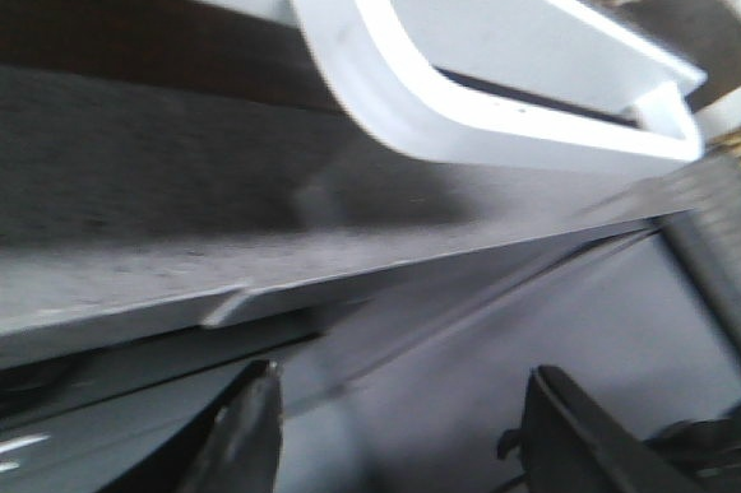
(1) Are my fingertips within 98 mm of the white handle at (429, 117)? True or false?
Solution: true
